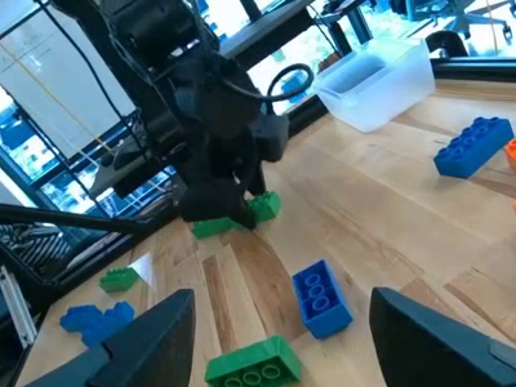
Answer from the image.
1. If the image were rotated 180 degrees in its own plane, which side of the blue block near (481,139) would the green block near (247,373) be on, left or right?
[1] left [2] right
2
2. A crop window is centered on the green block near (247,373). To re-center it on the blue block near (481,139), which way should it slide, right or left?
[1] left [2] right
2
